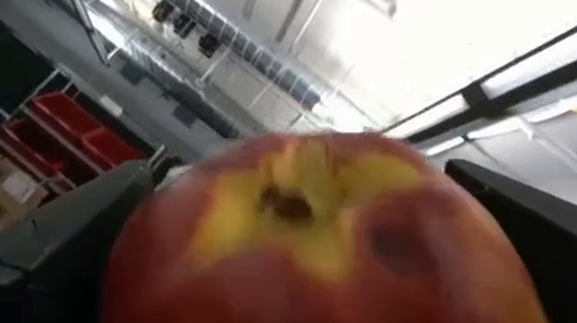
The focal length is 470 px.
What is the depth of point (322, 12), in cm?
357.0
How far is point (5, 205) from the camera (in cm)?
244.5
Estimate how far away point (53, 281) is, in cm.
6.4
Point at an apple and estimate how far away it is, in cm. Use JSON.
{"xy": [315, 252], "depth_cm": 6.5}
